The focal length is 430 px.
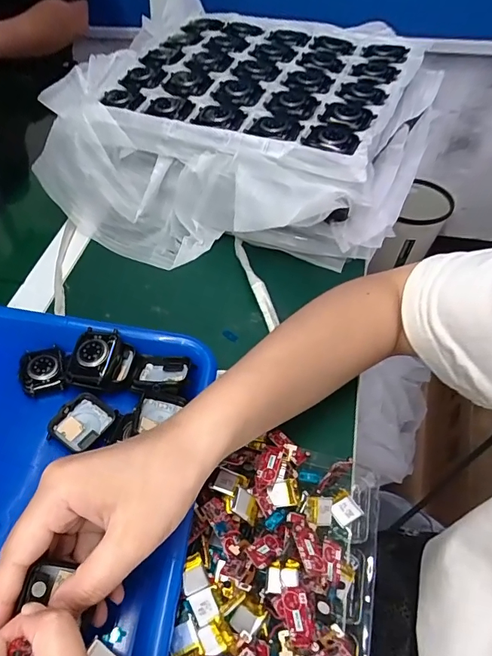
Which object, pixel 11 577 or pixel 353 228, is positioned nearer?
pixel 11 577

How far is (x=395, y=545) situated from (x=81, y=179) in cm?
46.9

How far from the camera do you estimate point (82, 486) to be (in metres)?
0.191

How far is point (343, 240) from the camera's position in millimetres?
448

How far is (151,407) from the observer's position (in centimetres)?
30.9

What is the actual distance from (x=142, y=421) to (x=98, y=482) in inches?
4.01

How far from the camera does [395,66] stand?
50.5 cm

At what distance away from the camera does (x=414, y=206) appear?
3.835 feet

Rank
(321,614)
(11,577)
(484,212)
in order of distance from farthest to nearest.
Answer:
(484,212) → (321,614) → (11,577)

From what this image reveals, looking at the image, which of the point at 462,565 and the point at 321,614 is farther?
the point at 462,565

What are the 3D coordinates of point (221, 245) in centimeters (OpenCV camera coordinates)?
(-3.5, -8.0, 48.4)

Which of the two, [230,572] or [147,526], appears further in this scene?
[230,572]

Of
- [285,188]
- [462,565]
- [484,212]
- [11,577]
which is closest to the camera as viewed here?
[11,577]

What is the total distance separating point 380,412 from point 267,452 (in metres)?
0.605

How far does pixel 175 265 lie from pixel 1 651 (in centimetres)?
36.4

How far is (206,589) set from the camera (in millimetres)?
239

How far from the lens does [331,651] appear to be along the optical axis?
0.217m

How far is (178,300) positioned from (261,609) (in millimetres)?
274

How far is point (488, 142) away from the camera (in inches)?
46.23

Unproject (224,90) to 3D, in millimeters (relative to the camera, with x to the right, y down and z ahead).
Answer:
(-31, -227, 474)

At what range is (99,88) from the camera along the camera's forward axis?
0.483 metres

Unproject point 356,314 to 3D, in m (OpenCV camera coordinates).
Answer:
(0.073, -0.003, 0.332)
